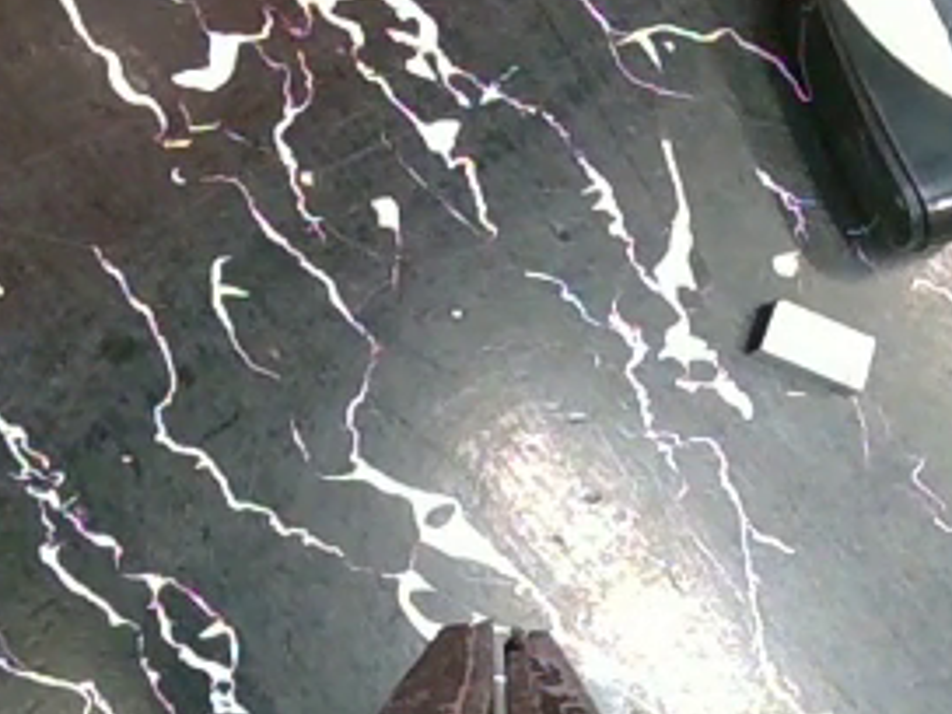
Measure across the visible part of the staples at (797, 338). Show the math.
Actual size ≈ 2.9 cm
Edges: (751, 319), (870, 370)
Size in the image = sqrt((870 - 751)^2 + (370 - 319)^2) = 129 px
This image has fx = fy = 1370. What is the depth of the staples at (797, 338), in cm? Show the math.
Depth = focal length * actual size / size in the image = 1370 * 2.9 / 129 = 30.8 cm
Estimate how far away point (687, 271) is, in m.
0.30
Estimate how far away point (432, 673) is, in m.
0.13
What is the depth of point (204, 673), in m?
0.28
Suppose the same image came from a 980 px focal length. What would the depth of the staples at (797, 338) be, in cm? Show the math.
Depth = focal length * actual size / size in the image = 980 * 2.9 / 129 = 22.0 cm
